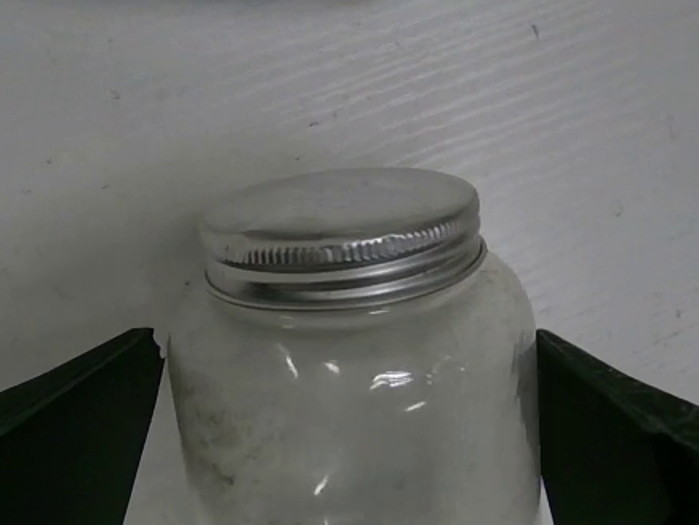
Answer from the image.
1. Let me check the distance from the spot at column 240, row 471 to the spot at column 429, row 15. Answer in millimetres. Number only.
108
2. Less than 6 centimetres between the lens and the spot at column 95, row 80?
No.
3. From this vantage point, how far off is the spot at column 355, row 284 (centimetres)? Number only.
10
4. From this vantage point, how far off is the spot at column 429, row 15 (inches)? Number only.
6
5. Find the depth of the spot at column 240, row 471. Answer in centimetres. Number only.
11
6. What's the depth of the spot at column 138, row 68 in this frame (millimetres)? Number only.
140
